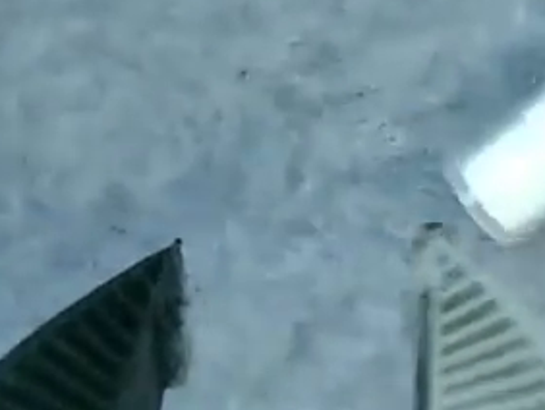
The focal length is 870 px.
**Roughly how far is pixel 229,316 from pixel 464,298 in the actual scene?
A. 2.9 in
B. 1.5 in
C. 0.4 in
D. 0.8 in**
A

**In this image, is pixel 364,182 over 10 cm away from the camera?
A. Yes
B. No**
A

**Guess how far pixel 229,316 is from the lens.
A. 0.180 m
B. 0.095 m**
A

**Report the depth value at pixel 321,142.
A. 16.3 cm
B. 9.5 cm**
A

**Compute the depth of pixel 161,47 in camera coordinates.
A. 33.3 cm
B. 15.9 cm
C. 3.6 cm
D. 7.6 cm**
B

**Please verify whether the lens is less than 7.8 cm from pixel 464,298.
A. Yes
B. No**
B

